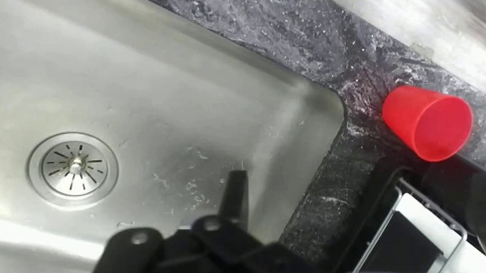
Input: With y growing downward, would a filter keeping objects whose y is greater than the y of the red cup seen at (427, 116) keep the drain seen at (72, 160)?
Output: Yes.
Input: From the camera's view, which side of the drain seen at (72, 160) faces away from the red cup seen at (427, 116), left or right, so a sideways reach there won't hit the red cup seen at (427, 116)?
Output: Left.
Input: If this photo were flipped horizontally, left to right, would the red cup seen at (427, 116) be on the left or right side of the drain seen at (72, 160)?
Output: Left.
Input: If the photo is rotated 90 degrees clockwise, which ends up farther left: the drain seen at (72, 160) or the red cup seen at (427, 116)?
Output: The drain.
